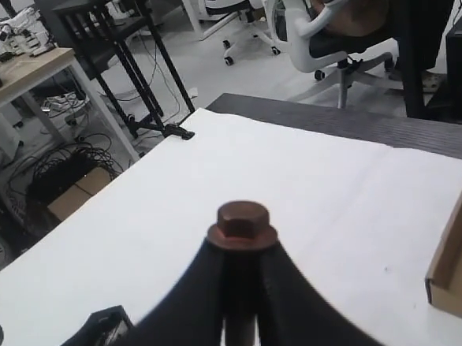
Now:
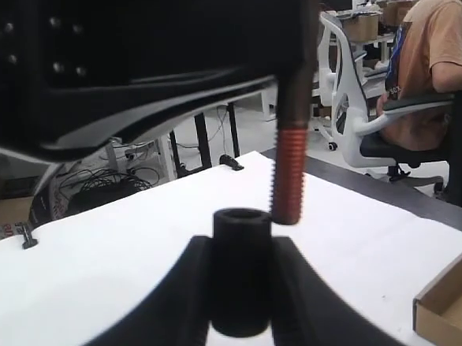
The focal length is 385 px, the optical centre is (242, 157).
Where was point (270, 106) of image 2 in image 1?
[200, 21]
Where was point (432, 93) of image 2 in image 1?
out of view
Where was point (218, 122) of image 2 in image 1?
[152, 57]
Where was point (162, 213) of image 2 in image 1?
[120, 223]
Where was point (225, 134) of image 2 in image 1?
[163, 69]
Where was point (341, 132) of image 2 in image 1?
[285, 40]
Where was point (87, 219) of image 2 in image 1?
[39, 255]
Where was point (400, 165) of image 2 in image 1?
[350, 55]
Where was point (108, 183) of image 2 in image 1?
[59, 162]
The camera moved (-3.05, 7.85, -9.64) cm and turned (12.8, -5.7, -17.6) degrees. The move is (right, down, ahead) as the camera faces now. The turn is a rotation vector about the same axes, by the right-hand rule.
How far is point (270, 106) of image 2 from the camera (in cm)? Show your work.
Same point in image 1: (200, 21)
Lens distortion: small
With the camera's turn undone = (200, 21) rotated by (-12.8, 5.7, 17.6) degrees = (267, 111)
Disparity in y = 111 − 106 = 5 px, too small to triangulate
Depth by eye ≈ 400.5 cm
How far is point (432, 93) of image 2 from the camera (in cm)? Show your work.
Same point in image 1: out of view, so can't triangulate
Depth by eye ≈ 139.2 cm
